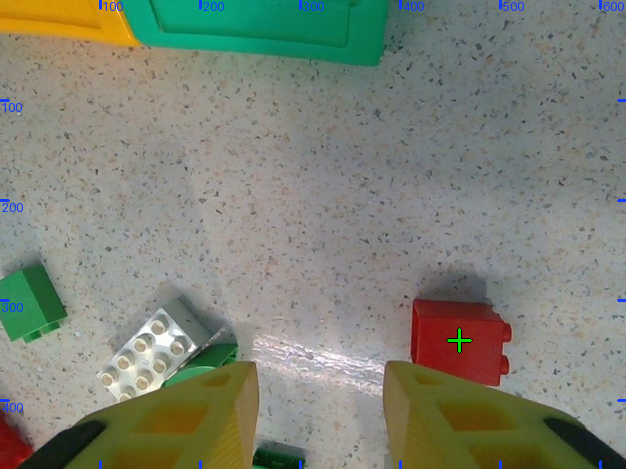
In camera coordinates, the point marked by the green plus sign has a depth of 0.177 meters.
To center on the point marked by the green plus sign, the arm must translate right.
